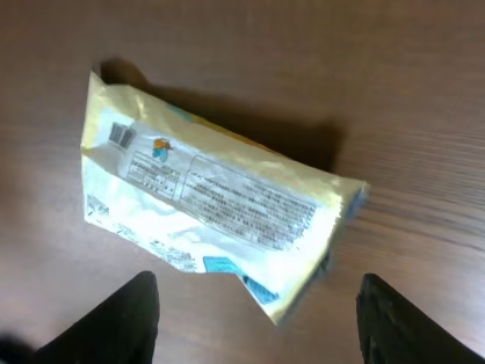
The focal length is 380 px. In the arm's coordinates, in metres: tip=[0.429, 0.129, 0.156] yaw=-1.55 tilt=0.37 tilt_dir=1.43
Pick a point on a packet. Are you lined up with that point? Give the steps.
Packet: pixel (214, 208)
Where the gripper would land: (350, 121)
Error right in the image ≈ -0.071 m
Error up in the image ≈ -0.050 m
Image right, in the arm's axes = (cos(yaw), sin(yaw)) = (cos(-1.55), sin(-1.55)) = (0.021, -1.000)
Image up, in the arm's axes = (-sin(yaw), cos(yaw)) = (1.000, 0.021)
Move = error right × image right + error up × image up = -0.071 × (0.021, -1.000) + (-0.050) × (1.000, 0.021) = (-0.051, 0.070) m
New position = tip + move = (0.429, 0.129) + (-0.051, 0.070) = (0.378, 0.199) m
Length of the move = √((-0.051)² + 0.070²) = 0.087 m
Lined up (within 0.02 m)? 0.087 ≥ 0.02, so no
